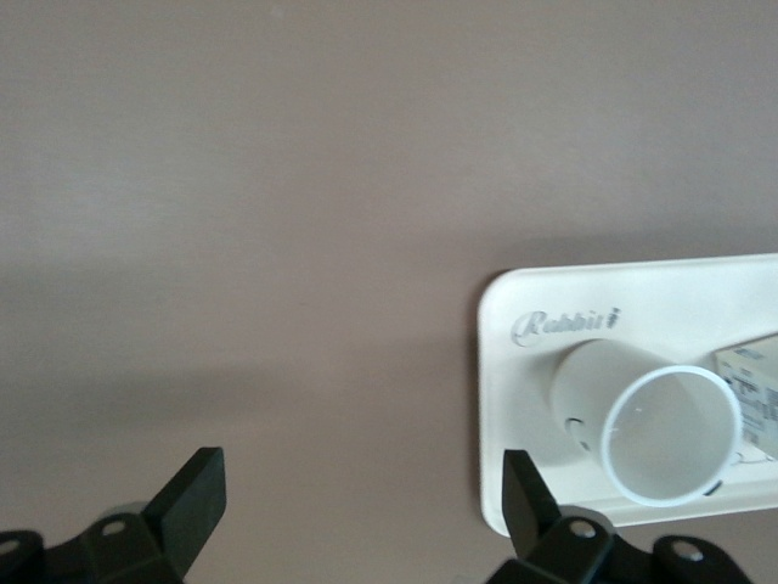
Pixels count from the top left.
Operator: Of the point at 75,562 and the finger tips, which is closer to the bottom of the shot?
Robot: The point at 75,562.
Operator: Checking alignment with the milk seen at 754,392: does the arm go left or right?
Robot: Right.
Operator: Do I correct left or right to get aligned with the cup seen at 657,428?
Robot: Right.
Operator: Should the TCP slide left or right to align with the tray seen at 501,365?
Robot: Right.
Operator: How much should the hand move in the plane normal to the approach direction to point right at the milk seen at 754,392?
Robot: Right 28.2 cm, down 2.6 cm.
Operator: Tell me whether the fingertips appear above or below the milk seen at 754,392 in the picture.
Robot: Below.
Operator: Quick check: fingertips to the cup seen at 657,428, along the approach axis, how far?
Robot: 19.0 cm.
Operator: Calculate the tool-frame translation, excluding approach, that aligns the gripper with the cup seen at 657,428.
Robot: Right 21.2 cm, down 5.5 cm.
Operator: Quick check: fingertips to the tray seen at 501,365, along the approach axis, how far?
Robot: 20.0 cm.
